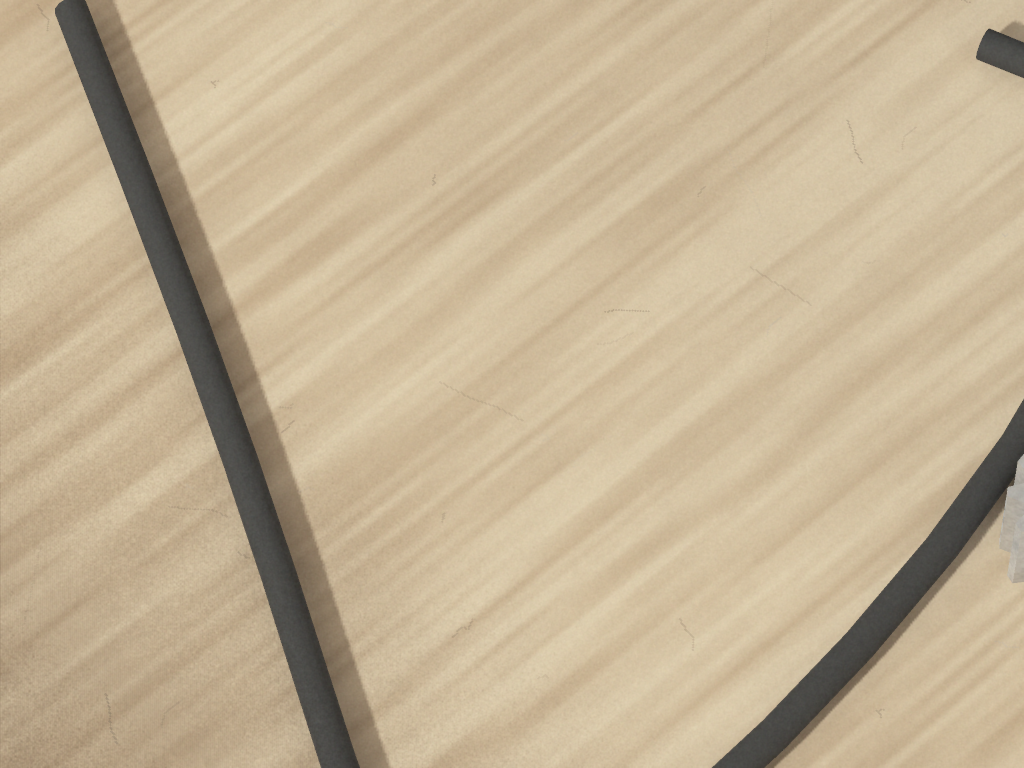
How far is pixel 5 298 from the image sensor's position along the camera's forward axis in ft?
2.939

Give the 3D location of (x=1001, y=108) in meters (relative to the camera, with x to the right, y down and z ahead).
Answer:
(0.096, -0.054, 0.916)

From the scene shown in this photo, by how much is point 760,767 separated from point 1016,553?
63 mm

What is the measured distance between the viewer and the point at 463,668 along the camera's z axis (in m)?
0.853

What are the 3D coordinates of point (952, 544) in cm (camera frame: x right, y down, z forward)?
(8.1, 3.0, 85.9)

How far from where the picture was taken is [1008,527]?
85.7cm

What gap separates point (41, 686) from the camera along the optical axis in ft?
2.797

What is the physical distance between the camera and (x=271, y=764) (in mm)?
844

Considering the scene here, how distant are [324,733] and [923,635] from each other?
112mm

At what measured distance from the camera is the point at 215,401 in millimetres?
876

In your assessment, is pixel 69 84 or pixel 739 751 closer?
pixel 739 751

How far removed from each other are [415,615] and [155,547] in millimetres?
51

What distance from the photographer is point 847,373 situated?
885 millimetres

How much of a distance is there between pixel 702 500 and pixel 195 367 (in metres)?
0.099

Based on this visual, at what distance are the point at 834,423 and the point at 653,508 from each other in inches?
1.53

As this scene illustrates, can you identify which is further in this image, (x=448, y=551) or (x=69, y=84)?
(x=69, y=84)

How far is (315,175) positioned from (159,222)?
0.034m

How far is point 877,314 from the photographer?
89.2cm

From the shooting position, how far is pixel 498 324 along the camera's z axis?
35.10 inches

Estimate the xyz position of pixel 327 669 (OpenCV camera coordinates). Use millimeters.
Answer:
(-34, 52, 849)
